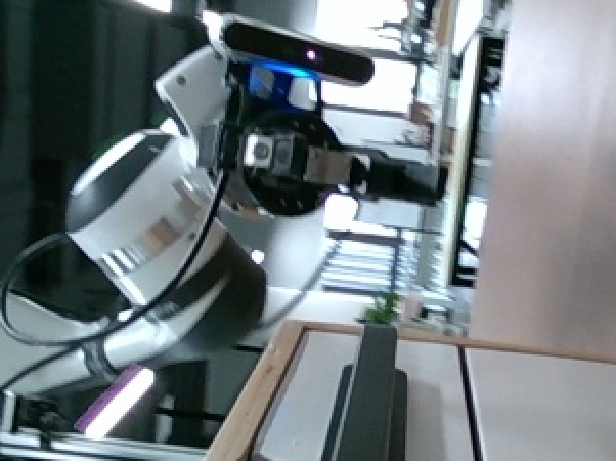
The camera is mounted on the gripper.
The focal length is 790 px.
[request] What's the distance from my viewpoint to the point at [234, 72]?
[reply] around 0.514 metres
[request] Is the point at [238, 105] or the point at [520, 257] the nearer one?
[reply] the point at [238, 105]
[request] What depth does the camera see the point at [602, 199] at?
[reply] around 0.601 metres
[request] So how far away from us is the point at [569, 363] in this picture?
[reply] around 0.398 metres
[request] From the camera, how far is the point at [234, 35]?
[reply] around 0.504 metres
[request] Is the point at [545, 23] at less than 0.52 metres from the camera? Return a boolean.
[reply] false
